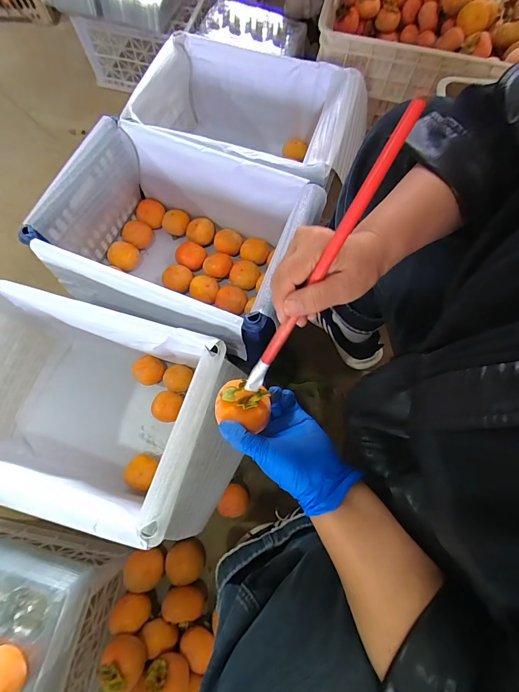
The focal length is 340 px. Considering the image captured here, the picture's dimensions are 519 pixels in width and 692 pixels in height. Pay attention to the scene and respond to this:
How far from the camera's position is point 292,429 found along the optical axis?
366mm

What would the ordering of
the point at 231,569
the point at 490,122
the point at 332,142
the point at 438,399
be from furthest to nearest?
the point at 332,142
the point at 231,569
the point at 490,122
the point at 438,399

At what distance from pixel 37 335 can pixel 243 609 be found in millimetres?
607

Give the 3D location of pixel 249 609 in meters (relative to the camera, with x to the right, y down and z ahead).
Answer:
(-0.009, 0.252, 0.324)

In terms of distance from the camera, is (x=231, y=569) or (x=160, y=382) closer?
(x=231, y=569)

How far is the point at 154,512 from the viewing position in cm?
43.8

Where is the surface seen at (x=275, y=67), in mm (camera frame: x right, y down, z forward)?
(34, -598, 727)

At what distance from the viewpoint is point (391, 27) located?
85.6 cm

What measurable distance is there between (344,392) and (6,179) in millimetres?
1051

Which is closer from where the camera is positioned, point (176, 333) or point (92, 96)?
point (176, 333)

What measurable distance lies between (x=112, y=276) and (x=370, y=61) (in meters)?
0.708

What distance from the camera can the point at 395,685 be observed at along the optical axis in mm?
252

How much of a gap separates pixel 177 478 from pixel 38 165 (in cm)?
96.5

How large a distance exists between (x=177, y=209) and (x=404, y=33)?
0.707 metres

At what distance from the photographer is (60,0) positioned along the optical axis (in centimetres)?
80.0

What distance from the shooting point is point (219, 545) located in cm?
64.8

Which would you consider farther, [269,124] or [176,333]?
[269,124]

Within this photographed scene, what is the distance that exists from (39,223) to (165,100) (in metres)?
0.408

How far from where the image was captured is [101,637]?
565 mm

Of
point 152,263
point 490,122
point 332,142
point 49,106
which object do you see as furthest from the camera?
point 49,106

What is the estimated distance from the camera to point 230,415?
343 millimetres

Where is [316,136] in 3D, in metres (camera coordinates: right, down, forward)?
(0.111, -0.409, 0.661)

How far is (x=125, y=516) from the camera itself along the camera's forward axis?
18.15 inches
